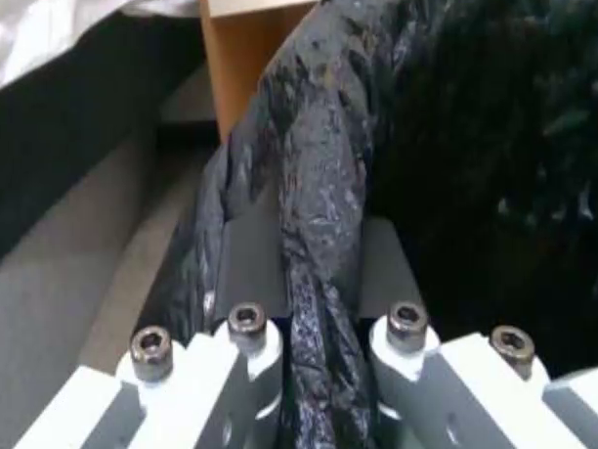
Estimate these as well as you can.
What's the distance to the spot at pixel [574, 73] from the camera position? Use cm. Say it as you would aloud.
Nineteen centimetres.
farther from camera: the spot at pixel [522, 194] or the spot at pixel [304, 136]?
The spot at pixel [522, 194].
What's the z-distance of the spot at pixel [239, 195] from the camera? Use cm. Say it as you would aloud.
Fourteen centimetres.
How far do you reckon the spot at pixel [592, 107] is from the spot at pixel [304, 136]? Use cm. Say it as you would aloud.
Fourteen centimetres.
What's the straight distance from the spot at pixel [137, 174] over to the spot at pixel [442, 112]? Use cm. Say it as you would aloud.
Seventy-seven centimetres.
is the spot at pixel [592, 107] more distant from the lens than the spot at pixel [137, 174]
No.
